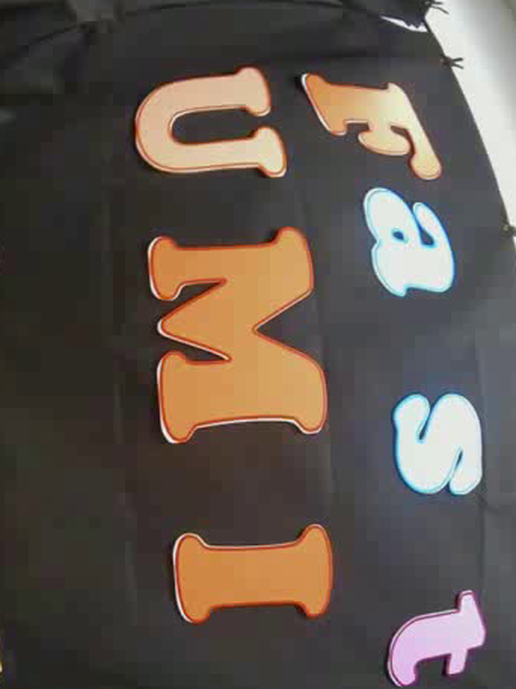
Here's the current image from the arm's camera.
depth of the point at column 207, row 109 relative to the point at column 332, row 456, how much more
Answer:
150 millimetres
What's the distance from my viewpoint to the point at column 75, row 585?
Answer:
691 millimetres
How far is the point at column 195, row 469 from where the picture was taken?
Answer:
777 millimetres
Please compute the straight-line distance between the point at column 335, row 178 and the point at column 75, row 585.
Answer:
957 millimetres
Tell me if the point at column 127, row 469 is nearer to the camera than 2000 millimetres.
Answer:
yep
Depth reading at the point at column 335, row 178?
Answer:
979 millimetres
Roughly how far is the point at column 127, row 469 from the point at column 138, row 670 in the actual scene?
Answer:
352 millimetres
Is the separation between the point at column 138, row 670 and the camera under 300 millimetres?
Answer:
nope
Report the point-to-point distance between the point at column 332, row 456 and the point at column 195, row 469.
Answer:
271 millimetres
